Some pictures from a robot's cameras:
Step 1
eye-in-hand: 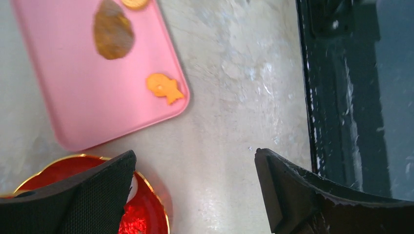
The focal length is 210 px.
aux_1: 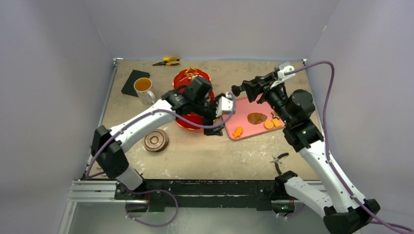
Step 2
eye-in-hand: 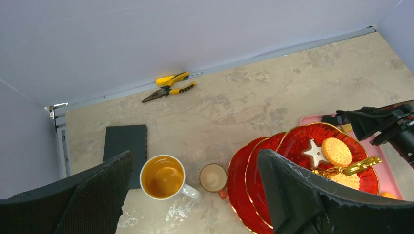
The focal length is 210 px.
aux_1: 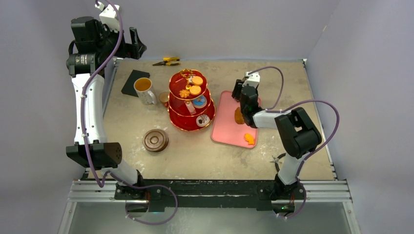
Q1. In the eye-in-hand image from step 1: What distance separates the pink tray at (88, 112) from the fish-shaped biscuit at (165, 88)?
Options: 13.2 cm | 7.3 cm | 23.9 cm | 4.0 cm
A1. 13.2 cm

